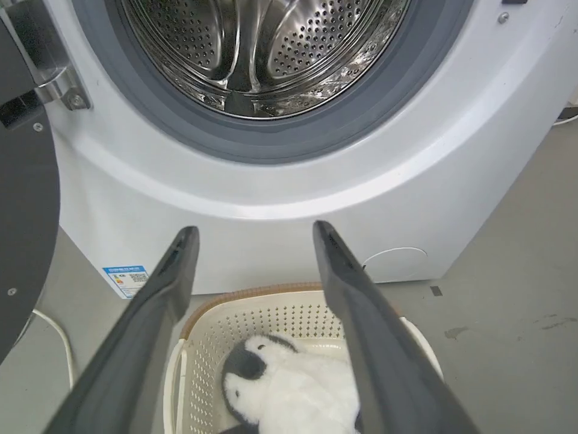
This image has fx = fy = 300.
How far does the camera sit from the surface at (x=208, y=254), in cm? 45.0 cm
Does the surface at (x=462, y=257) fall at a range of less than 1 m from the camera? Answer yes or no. yes
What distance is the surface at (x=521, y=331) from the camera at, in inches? 21.8 in
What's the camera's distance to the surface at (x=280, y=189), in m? 0.391 m
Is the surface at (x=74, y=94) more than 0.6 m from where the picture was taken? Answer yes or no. no
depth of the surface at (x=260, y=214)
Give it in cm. 40.3 cm
